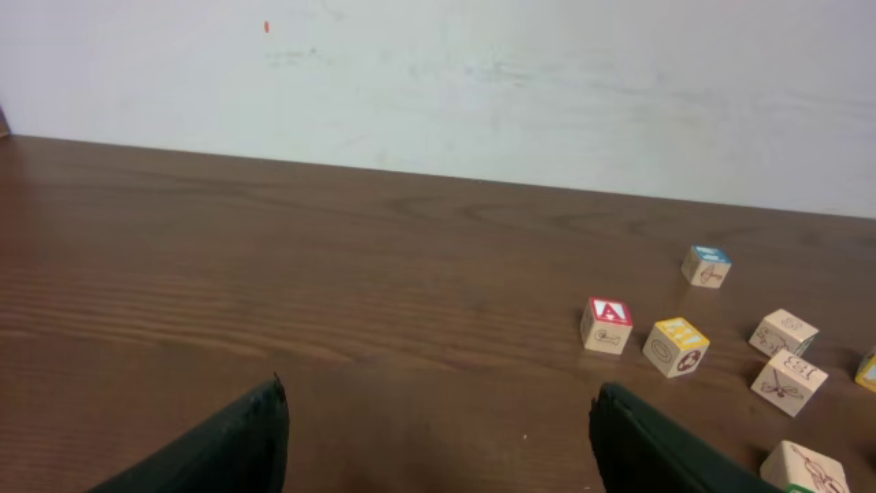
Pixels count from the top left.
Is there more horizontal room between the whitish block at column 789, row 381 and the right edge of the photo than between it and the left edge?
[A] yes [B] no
B

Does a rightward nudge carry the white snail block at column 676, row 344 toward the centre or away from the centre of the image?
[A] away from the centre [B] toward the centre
A

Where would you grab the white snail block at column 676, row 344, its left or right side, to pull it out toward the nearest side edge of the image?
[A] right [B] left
A

